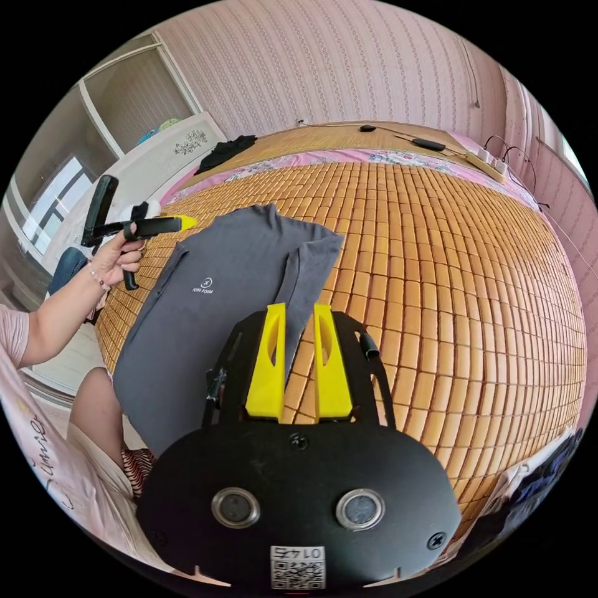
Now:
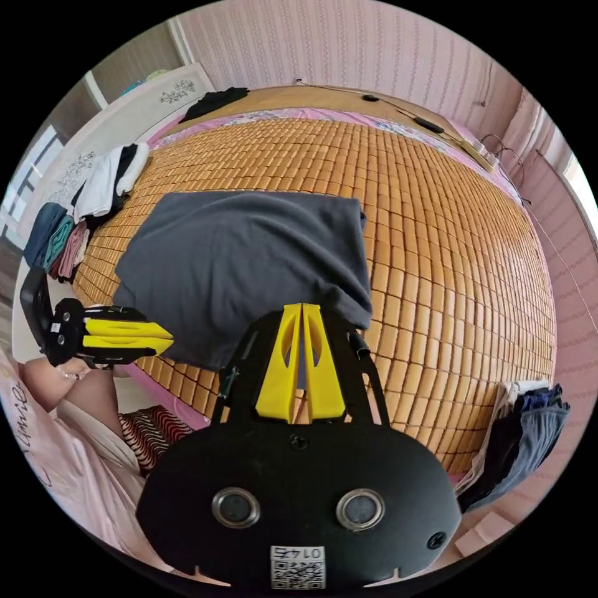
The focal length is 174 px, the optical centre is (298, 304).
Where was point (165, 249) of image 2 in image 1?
[157, 320]
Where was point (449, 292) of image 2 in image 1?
[443, 378]
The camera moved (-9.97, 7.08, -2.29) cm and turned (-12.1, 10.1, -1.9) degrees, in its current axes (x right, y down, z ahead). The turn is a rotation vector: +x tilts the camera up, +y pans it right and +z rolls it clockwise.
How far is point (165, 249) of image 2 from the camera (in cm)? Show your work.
In image 1: (157, 320)
Lens distortion: too large to triangulate
Depth by eye ≈ 27.2 cm
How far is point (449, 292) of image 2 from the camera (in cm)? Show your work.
In image 1: (443, 378)
Lens distortion: too large to triangulate
Depth by eye ≈ 20.8 cm
